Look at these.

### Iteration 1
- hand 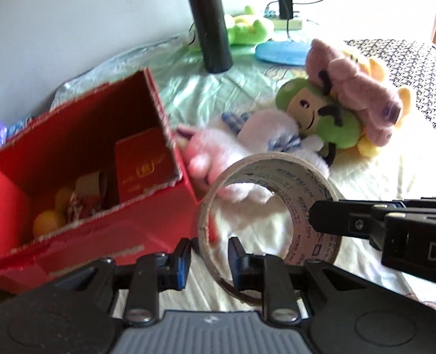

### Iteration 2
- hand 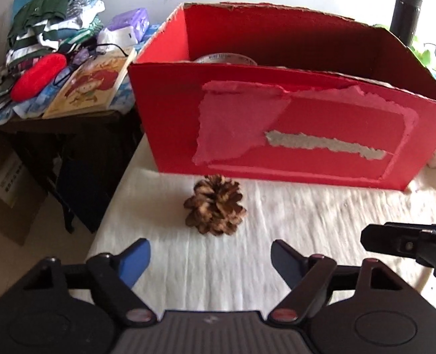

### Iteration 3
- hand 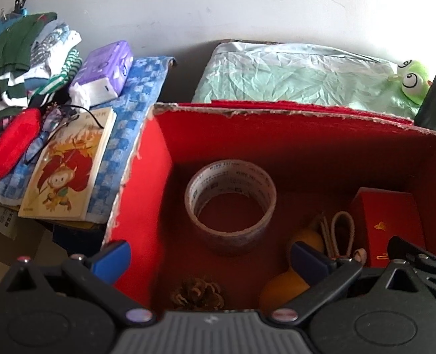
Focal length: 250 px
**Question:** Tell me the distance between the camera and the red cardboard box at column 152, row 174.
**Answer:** The estimated depth of the red cardboard box at column 152, row 174 from the camera is 20.7 cm.

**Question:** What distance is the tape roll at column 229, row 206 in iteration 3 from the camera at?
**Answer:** The image puts the tape roll at column 229, row 206 in iteration 3 at a depth of 28.1 cm.

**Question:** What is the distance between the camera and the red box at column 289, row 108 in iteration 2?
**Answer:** The estimated depth of the red box at column 289, row 108 in iteration 2 from the camera is 17.6 cm.

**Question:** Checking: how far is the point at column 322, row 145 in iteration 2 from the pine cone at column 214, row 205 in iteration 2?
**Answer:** The Euclidean distance from the point at column 322, row 145 in iteration 2 to the pine cone at column 214, row 205 in iteration 2 measures 10.6 cm.

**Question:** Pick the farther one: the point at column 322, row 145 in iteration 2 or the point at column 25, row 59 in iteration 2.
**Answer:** Given the point at column 322, row 145 in iteration 2 and the point at column 25, row 59 in iteration 2, the farther one from the lens is the point at column 25, row 59 in iteration 2.

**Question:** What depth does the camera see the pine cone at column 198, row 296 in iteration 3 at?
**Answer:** In camera coordinates, the pine cone at column 198, row 296 in iteration 3 has a depth of 18.8 cm.

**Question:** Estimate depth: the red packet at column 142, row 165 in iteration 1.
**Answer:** From the lens, the red packet at column 142, row 165 in iteration 1 is about 30.3 cm away.

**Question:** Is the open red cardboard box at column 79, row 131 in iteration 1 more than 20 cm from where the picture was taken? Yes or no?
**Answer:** Yes

